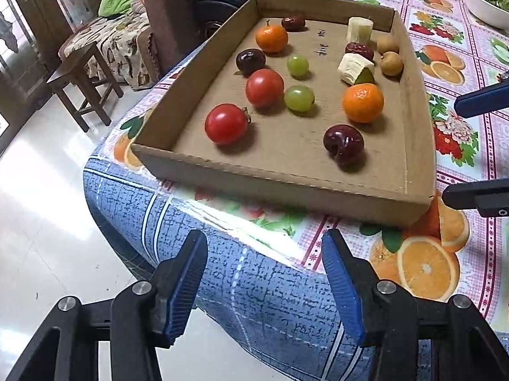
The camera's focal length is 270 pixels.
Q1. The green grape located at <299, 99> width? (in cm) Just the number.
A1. 2.5

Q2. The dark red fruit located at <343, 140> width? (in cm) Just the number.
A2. 2.6

